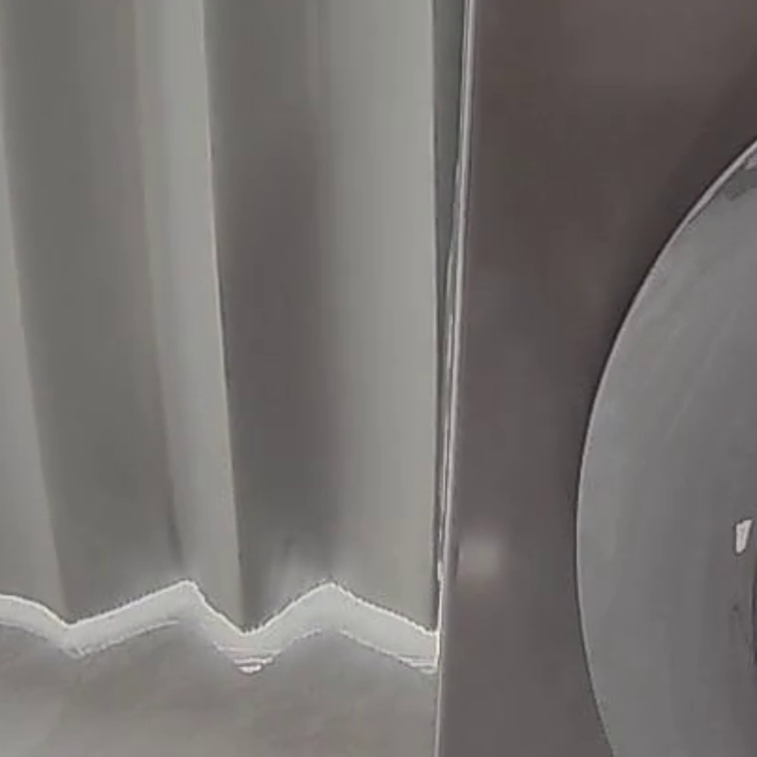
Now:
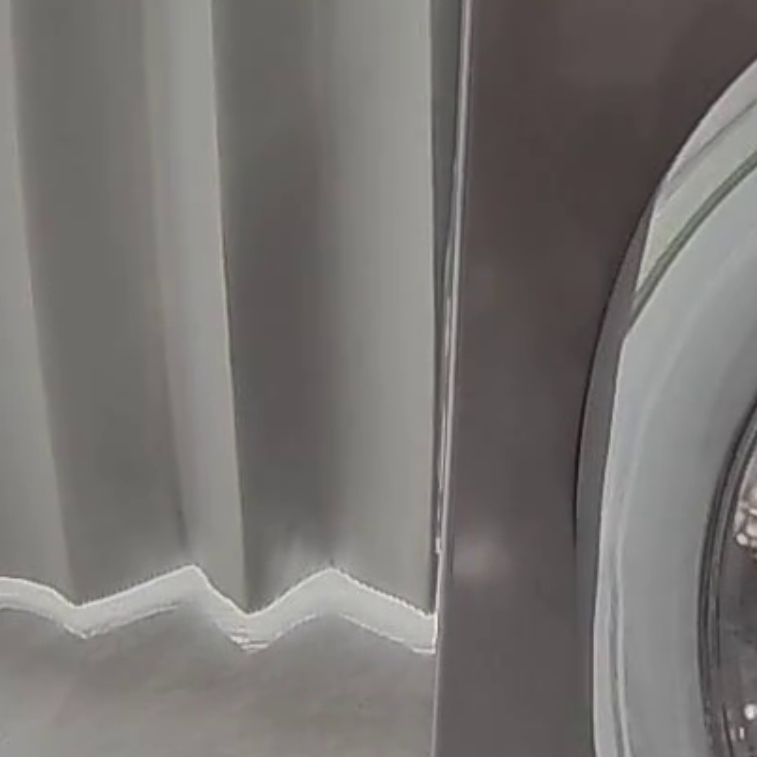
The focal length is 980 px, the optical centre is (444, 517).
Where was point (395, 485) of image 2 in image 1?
[395, 498]
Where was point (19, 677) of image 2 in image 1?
[11, 696]
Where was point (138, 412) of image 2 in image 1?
[131, 424]
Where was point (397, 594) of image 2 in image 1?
[397, 610]
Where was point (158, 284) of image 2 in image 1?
[151, 293]
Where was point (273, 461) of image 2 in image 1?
[269, 473]
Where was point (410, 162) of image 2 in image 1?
[410, 166]
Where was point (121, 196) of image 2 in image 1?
[112, 202]
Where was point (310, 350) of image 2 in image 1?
[308, 360]
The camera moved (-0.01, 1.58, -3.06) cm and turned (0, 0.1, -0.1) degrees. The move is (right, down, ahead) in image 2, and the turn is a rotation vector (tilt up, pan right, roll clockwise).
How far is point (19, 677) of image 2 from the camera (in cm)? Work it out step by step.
Match in image 1: (11, 696)
Lens distortion: too large to triangulate
Estimated depth ~ 105.3 cm
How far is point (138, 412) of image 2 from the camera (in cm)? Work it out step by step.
Match in image 1: (131, 424)
Lens distortion: too large to triangulate
Estimated depth ~ 106.1 cm
